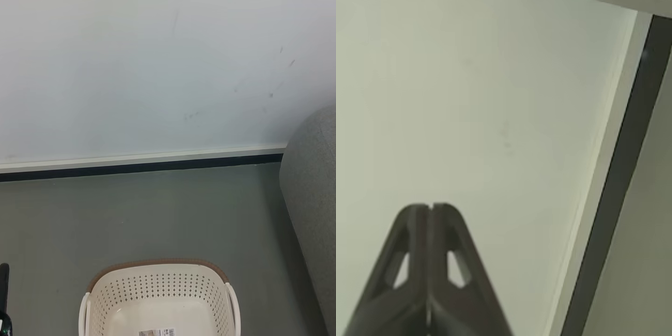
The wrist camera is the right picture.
Operator: Camera distance of the surface at (x=656, y=301)?
Robot: 71.4 cm.
Operator: I need to know if the surface at (x=577, y=285) is closer than 130 cm to the camera.
Robot: Yes.
Operator: Can you tell how far the surface at (x=550, y=48) is from the camera?
Robot: 66.4 cm.
Operator: How far off is the surface at (x=544, y=6) from whoever took this picture?
Robot: 64.1 cm.
